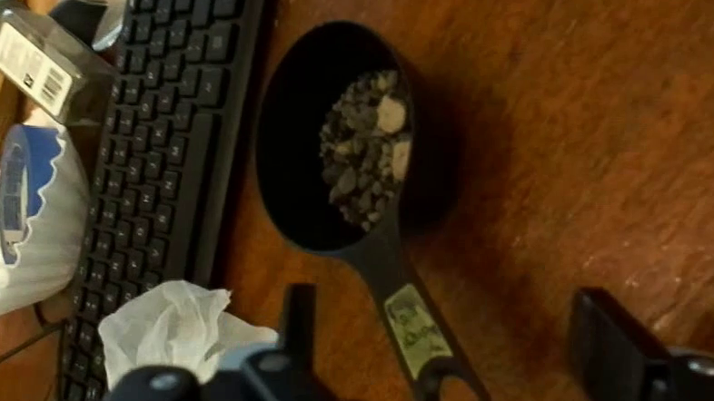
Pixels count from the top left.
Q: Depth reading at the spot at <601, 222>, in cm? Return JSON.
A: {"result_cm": 21.4}
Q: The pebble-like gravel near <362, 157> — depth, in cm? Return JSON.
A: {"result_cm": 28.0}
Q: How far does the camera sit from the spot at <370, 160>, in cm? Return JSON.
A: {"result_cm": 27.7}
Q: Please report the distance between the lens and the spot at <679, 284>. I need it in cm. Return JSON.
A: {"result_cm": 19.6}
